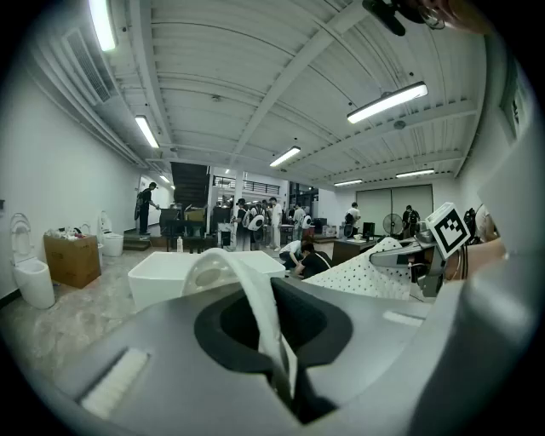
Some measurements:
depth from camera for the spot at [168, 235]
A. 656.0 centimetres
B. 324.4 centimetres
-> B.
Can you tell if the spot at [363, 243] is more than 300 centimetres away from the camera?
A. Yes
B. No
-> B.
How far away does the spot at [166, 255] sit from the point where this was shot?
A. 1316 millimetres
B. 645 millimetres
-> A.
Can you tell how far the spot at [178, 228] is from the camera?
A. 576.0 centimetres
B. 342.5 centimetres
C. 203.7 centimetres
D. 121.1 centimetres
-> B.
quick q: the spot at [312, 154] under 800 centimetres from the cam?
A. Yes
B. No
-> A.
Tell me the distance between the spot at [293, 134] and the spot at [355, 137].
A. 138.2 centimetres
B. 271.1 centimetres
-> A.
